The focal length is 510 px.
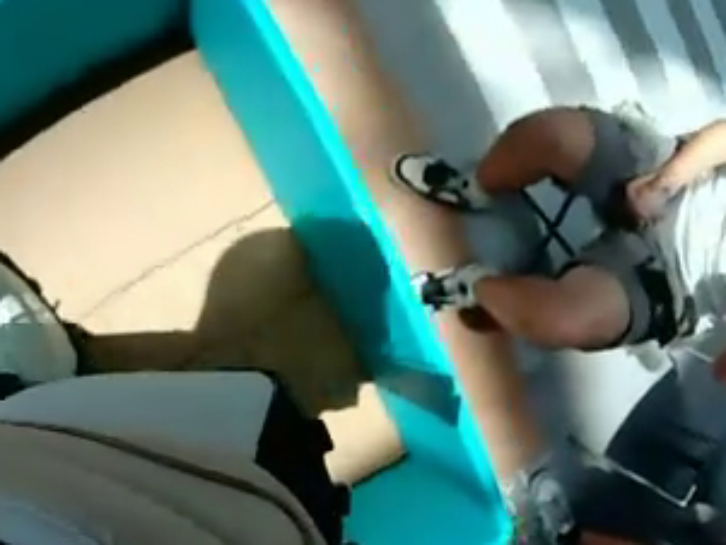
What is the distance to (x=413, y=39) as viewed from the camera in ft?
3.952

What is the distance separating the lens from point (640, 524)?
1.630 meters

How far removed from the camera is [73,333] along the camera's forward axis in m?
0.292

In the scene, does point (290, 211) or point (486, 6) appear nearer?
point (290, 211)

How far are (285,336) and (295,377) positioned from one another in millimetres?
29

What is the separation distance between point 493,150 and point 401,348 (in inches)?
32.90

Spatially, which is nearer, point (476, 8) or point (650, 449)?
point (476, 8)

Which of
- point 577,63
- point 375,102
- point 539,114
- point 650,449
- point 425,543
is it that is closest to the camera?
point 425,543

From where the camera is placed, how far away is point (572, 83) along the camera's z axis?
1.385 m

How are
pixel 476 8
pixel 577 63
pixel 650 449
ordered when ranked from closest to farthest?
1. pixel 476 8
2. pixel 577 63
3. pixel 650 449

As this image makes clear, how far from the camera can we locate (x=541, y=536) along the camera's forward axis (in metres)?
1.406

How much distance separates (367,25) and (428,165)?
0.391m

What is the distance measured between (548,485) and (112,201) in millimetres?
1482

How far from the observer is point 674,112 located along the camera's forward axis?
61.63 inches

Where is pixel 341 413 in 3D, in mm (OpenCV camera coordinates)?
(-15, 100, 351)

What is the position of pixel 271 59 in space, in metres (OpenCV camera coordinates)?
(-0.037, -0.093, 0.203)

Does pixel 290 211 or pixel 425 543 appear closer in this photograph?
pixel 425 543

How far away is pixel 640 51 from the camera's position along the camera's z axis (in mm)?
1499

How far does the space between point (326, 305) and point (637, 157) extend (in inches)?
28.25

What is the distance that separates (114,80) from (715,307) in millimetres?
1064

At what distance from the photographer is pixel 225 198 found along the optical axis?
322mm

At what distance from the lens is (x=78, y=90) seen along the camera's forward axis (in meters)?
0.286

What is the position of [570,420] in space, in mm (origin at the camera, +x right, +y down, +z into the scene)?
(653, 435, 1445)
